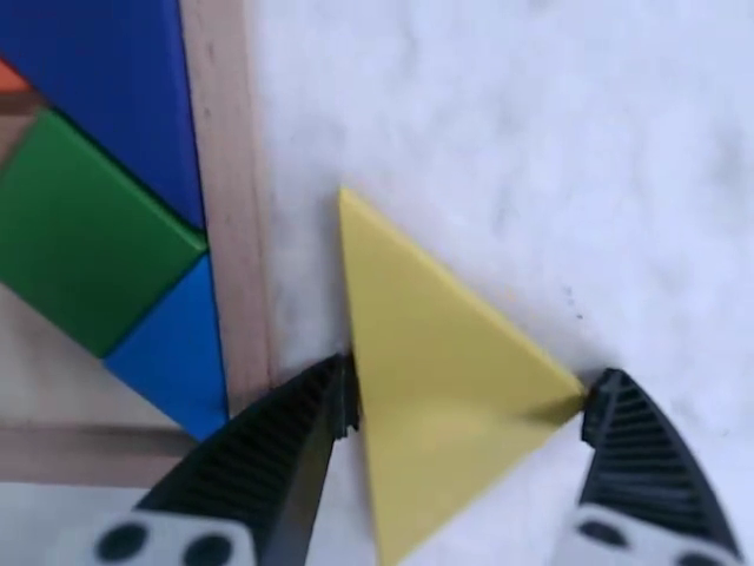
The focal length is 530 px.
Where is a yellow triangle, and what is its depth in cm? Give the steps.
Pixel: (436, 402)
Edges: (358, 378), (547, 355)
Size in the image = √((547 − 358)² + (378 − 355)²) = 190 px
Real size ≈ 3.9 cm
Distance = focal length × real size / size in the image = 530 × 3.9 / 190 = 10.9 cm
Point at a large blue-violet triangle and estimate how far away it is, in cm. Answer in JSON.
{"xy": [107, 83], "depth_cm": 8.7}
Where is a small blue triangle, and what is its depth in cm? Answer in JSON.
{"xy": [166, 355], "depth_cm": 10.7}
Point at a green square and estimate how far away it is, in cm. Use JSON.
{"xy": [83, 225], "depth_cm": 9.7}
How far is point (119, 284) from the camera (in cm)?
10.1
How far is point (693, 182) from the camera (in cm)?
9.7
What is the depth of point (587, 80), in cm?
9.1
